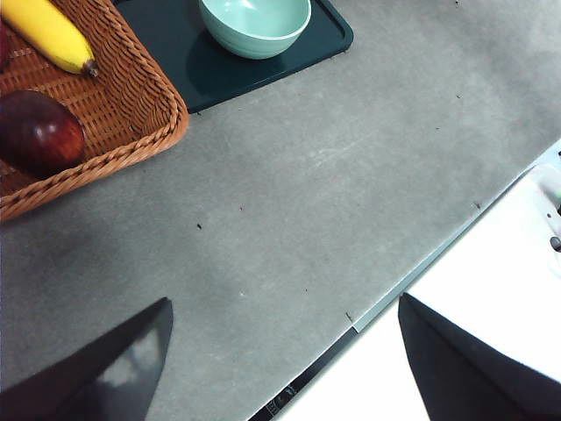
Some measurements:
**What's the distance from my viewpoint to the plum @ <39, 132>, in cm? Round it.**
28cm

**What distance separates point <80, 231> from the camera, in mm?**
324mm

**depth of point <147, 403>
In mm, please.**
106mm

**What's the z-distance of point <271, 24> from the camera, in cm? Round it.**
47cm

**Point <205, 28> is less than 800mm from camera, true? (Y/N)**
Y

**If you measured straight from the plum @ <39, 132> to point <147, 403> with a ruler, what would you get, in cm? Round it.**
24cm

